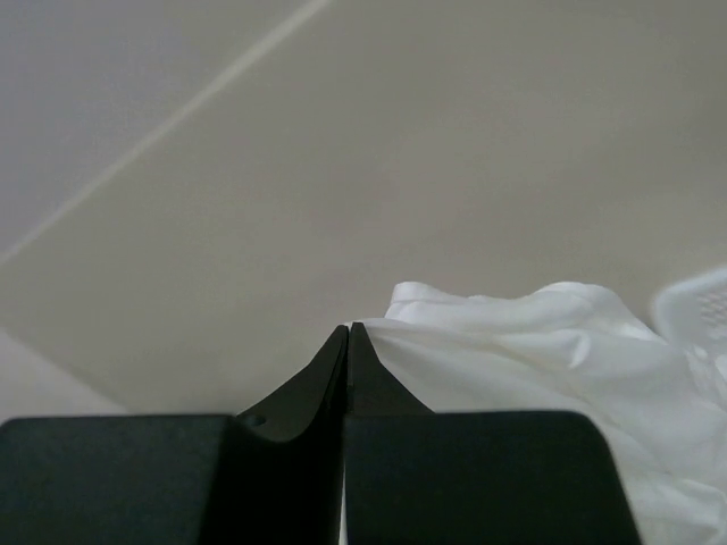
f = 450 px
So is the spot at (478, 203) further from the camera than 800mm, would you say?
no
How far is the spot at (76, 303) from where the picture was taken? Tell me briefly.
It's 702mm away.
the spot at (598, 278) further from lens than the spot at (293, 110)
yes
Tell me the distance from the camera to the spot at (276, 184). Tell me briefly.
Looks like 491mm.
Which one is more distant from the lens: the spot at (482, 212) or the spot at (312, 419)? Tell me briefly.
the spot at (482, 212)
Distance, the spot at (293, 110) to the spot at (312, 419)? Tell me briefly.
They're about 402mm apart.
